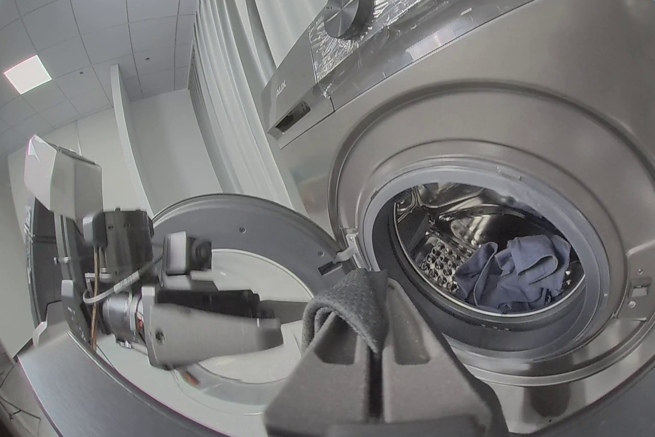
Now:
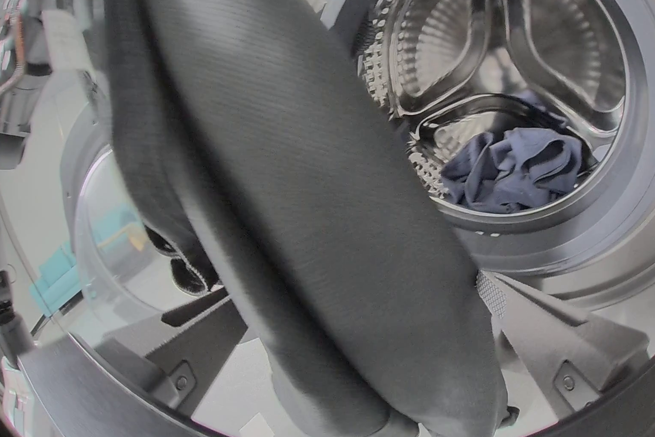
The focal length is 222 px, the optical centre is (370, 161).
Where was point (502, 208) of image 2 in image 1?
[501, 307]
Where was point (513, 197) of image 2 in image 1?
[511, 296]
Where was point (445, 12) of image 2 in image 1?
hidden
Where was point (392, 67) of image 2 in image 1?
hidden
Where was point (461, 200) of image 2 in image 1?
[470, 294]
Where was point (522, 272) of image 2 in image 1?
[508, 360]
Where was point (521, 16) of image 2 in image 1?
hidden
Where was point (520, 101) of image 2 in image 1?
[522, 208]
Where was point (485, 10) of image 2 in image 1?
hidden
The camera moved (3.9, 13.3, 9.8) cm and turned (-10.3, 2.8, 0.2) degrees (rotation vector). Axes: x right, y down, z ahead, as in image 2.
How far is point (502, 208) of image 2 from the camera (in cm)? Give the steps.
Same point in image 1: (501, 307)
Lens distortion: too large to triangulate
Estimated depth ≈ 27.0 cm
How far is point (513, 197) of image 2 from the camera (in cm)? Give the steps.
Same point in image 1: (511, 296)
Lens distortion: too large to triangulate
Estimated depth ≈ 29.2 cm
